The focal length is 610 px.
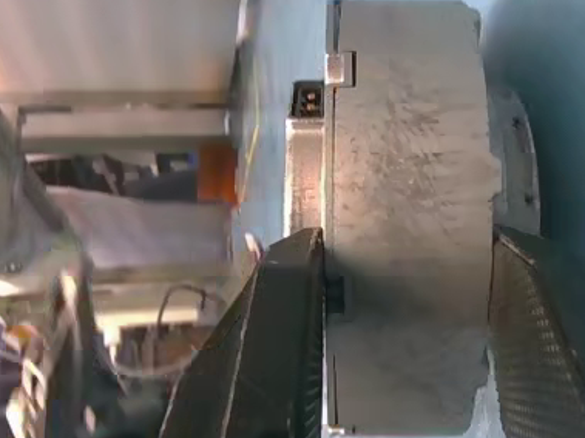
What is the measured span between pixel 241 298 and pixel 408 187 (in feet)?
0.10

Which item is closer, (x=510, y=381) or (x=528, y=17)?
(x=510, y=381)

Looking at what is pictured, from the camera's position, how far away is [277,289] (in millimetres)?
77

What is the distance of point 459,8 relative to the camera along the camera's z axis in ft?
0.33

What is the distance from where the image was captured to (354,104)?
93mm

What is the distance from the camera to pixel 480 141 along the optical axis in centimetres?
8.9

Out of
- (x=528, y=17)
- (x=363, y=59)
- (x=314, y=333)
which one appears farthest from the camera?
(x=528, y=17)

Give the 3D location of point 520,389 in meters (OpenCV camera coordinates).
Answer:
(0.030, 0.022, 0.079)

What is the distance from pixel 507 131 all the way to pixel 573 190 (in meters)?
0.02

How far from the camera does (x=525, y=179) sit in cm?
10.0

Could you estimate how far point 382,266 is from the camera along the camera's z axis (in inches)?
3.53

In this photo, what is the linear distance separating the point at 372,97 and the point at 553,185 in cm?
5.0

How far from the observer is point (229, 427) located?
6.3 cm

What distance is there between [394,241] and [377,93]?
23 millimetres

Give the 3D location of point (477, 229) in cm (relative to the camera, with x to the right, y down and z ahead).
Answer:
(2.7, 0.1, 8.7)

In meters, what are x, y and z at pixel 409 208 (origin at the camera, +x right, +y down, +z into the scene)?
(0.017, -0.001, 0.089)

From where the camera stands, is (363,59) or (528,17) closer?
(363,59)

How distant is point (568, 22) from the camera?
0.11m

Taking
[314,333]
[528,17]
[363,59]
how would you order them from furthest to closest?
1. [528,17]
2. [363,59]
3. [314,333]

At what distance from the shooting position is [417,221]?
88 millimetres

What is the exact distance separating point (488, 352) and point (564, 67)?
0.06 meters
